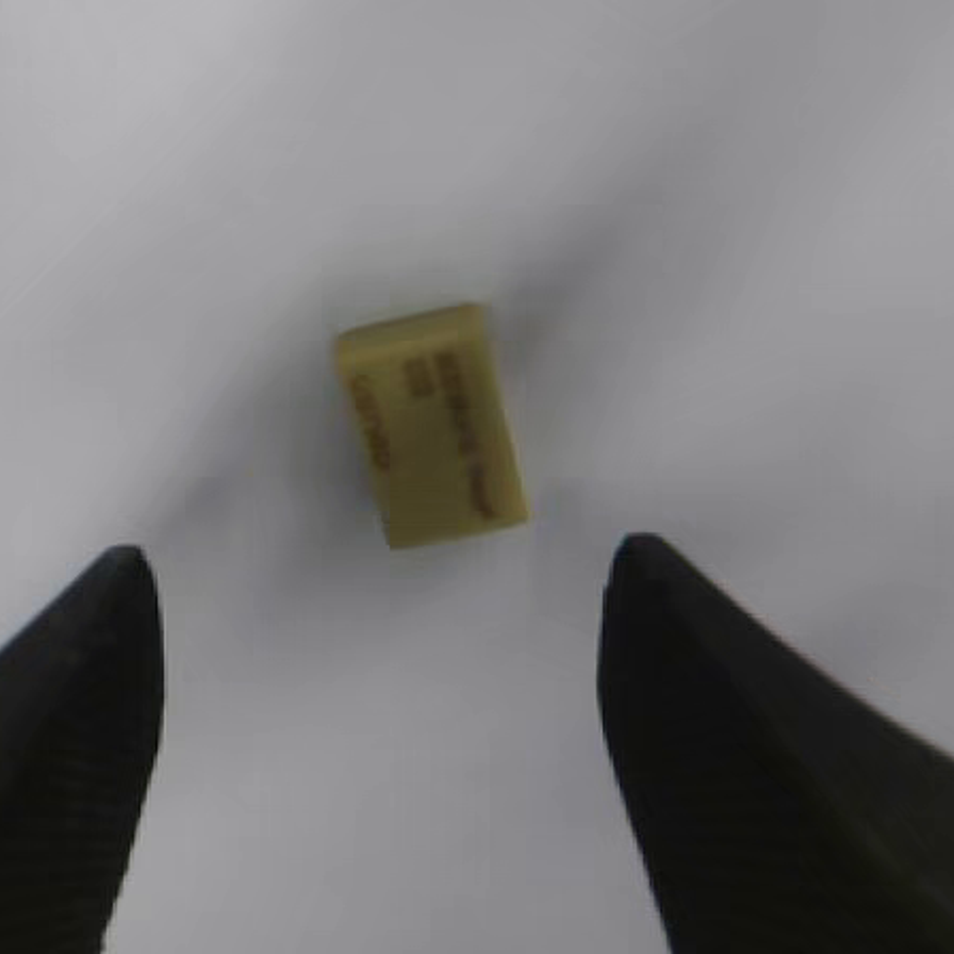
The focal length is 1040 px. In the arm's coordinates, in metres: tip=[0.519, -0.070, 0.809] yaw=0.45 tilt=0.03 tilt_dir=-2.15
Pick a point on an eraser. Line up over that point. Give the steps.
Eraser: pixel (420, 380)
Going straight down, the gripper lands at: (385, 505)
Error right in the picture: about 0.004 m
Error up in the picture: about 0.020 m
Picture right, in the arm's axes = (cos(yaw), sin(yaw)) = (cos(0.45), sin(0.45)) = (0.900, 0.435)
Picture up, in the arm's axes = (-sin(yaw), cos(yaw)) = (-0.435, 0.900)
Move = error right * picture right + error up * picture up = 0.004 * (0.900, 0.435) + 0.020 * (-0.435, 0.900) = (-0.005, 0.020) m
Target = tip + move = (0.519, -0.070) + (-0.005, 0.020) = (0.514, -0.050) m
Length of the move = sqrt((-0.005)^2 + 0.020^2) = 0.021 m
Lined up already (within 0.02 m)? 0.021 >= 0.02, so no
